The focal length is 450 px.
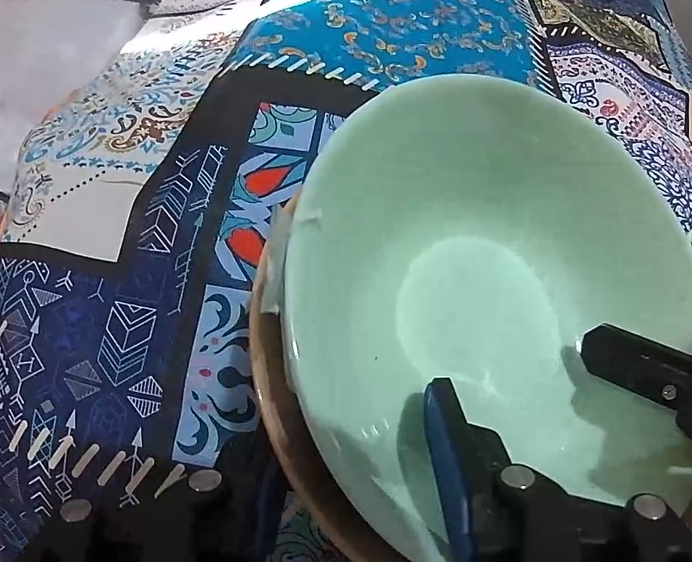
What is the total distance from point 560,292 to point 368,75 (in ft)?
0.486

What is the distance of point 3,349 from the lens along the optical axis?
0.125 meters

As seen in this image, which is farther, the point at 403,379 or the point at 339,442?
the point at 403,379

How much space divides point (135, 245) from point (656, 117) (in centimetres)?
38.9

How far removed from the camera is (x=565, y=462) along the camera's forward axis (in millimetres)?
125

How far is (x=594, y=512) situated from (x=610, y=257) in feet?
0.340

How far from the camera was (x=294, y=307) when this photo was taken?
3.36 inches

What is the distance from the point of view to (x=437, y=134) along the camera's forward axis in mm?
125

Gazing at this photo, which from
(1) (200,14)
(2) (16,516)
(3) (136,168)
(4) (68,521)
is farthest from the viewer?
(1) (200,14)

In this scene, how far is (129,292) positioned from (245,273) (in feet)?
0.138

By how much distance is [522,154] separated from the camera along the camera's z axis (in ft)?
0.448

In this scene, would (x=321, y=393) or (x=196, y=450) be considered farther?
(x=196, y=450)

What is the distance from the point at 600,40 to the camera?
12.59 inches

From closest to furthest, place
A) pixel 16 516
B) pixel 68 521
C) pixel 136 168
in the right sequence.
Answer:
pixel 68 521 → pixel 16 516 → pixel 136 168

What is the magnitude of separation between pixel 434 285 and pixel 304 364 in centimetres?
7.1

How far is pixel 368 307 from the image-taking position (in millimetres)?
127

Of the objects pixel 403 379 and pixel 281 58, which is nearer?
pixel 403 379

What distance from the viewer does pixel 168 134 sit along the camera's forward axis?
0.183 meters

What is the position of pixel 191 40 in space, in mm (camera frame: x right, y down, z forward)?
(-106, -161, 256)

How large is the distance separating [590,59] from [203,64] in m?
0.281

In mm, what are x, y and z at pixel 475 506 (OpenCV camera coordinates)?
(23, 40, 69)

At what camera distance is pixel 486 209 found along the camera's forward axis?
0.483 ft

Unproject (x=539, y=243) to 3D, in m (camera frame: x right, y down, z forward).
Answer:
(0.070, -0.014, 0.150)
